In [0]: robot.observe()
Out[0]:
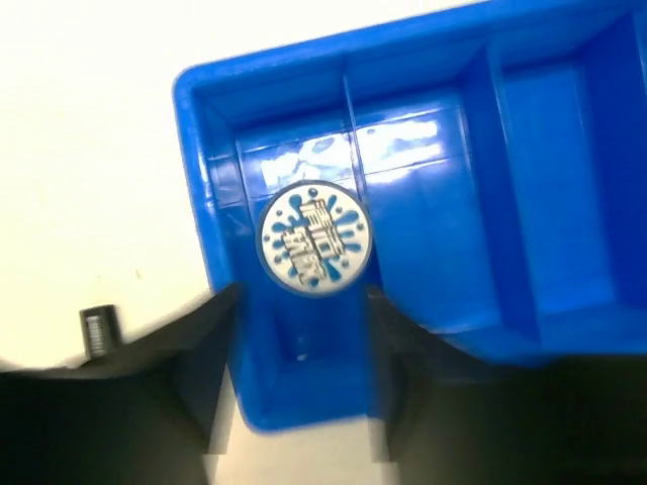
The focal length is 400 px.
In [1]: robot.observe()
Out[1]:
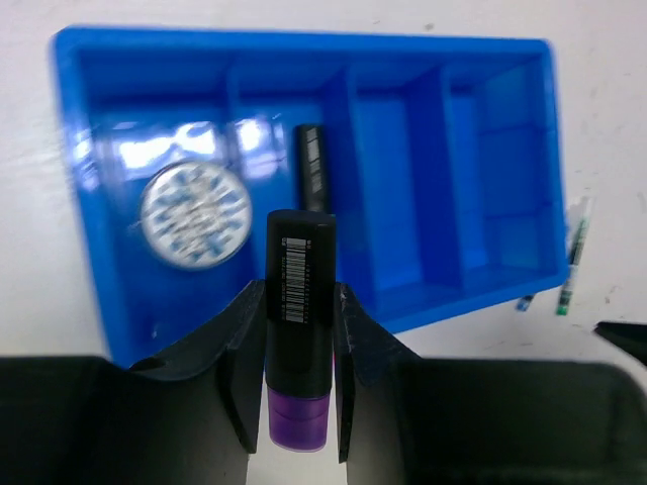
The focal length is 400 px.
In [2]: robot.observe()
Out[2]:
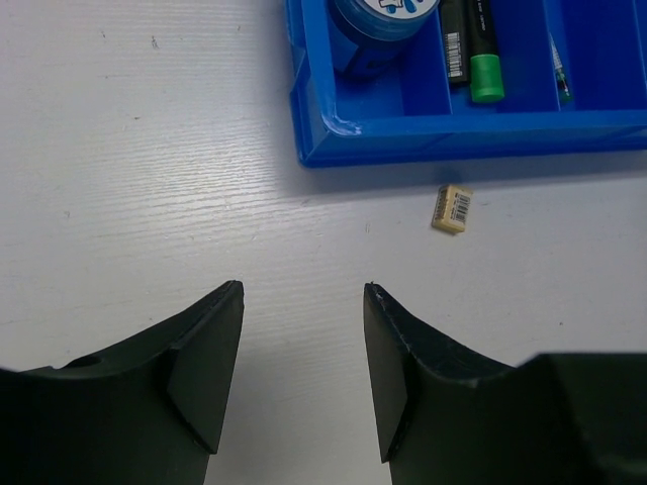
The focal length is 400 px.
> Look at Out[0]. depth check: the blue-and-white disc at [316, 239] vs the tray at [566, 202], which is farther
The tray.
